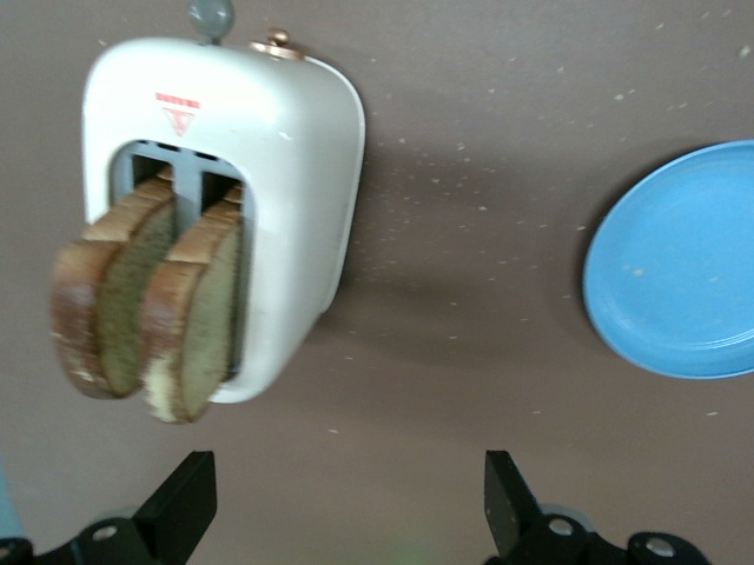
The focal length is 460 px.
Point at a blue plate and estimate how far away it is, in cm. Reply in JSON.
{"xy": [668, 271], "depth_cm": 37.8}
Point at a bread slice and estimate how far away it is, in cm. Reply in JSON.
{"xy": [103, 271], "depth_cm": 20.6}
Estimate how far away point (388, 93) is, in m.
0.363
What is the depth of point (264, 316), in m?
0.274
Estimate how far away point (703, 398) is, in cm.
42.7
